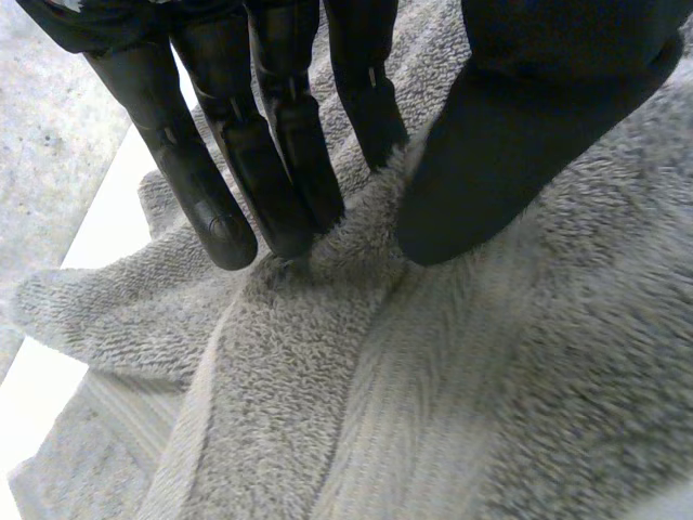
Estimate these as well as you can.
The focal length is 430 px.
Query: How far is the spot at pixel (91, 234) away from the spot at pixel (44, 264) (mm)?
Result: Approximately 69 millimeters.
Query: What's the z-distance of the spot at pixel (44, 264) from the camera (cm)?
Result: It's about 50.8 centimeters away.
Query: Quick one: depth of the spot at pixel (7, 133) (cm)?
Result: Somewhere near 50.8 centimeters.
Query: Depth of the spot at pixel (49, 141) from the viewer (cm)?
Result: I'd say 54.3 centimeters.
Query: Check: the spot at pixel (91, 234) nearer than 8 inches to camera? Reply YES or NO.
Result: NO
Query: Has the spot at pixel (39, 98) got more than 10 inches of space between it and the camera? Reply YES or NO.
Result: YES
